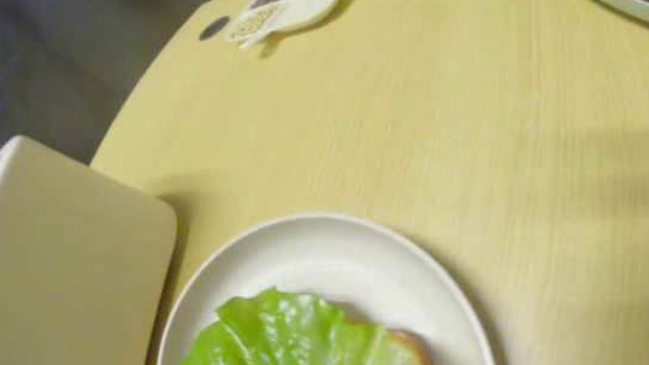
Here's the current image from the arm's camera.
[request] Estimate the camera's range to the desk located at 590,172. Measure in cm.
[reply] Around 18.1cm.
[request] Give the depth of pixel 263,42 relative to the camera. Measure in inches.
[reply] Around 17.3in.
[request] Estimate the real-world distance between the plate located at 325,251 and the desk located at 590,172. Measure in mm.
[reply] Around 158mm.
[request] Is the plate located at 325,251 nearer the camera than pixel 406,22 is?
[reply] Yes.
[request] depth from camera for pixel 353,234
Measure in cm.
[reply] Around 20.5cm.
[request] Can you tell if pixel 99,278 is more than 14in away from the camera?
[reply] No.
